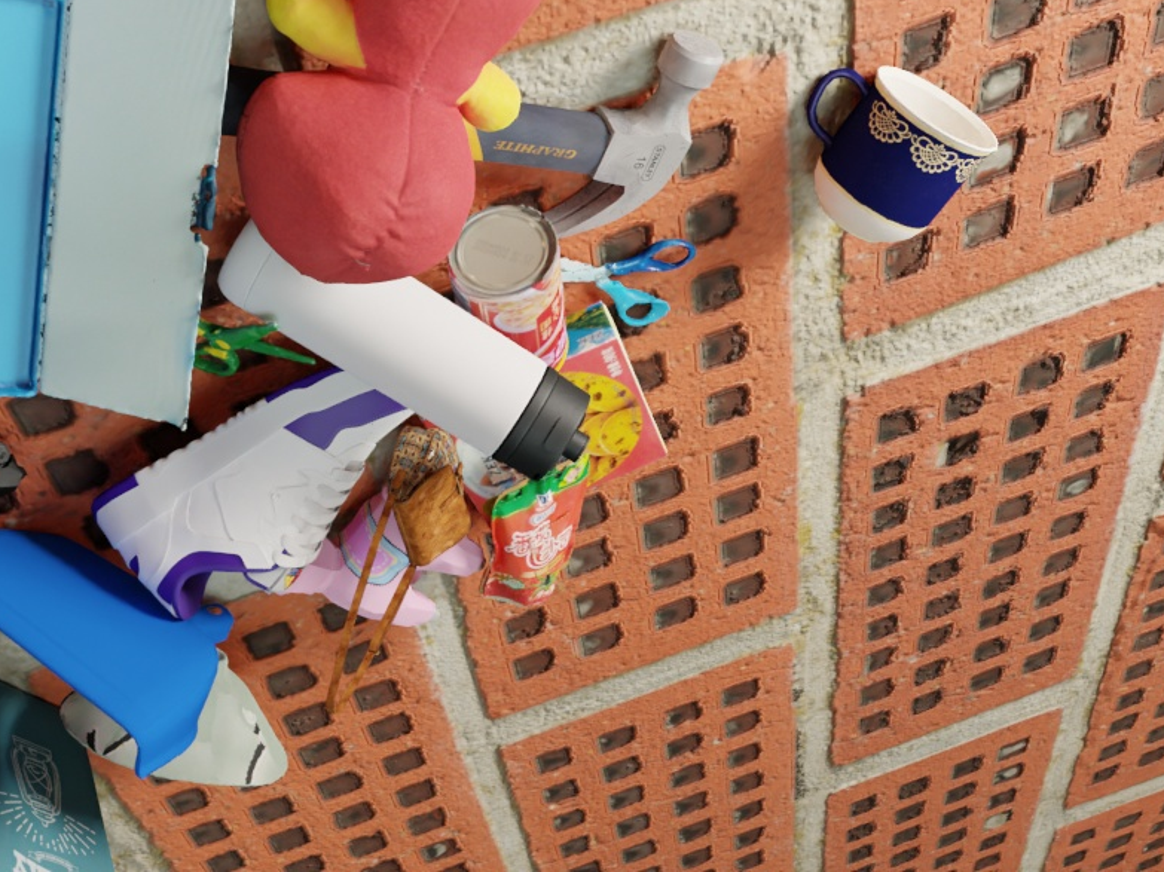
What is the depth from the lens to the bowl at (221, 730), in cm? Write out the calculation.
Edges: (77, 742), (253, 696)
Real size across the view ≈ 13.3 cm
Size in the image = sqrt((253 - 77)^2 + (742 - 696)^2) = 182 px
Focal length ≈ 1360 px
Distance = focal length * real size / size in the image = 1360 * 13.3 / 182 = 99.4 cm
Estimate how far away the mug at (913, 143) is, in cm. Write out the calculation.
Edges: (817, 138), (997, 138)
Real size across the view ≈ 11.4 cm
Size in the image = 997 - 817 = 180 px
Distance = focal length * real size / size in the image = 1360 * 11.4 / 180 = 86.1 cm
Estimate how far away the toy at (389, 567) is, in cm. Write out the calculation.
Edges: (271, 585), (482, 551)
Real size across the view ≈ 15.4 cm
Size in the image = sqrt((482 - 271)^2 + (585 - 551)^2) = 214 px
Distance = focal length * real size / size in the image = 1360 * 15.4 / 214 = 97.9 cm
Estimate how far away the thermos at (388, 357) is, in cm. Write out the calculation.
Edges: (237, 235), (587, 444)
Real size across the view ≈ 24.0 cm
Size in the image = sqrt((587 - 237)^2 + (444 - 235)^2) = 408 px
Distance = focal length * real size / size in the image = 1360 * 24.0 / 408 = 80.0 cm
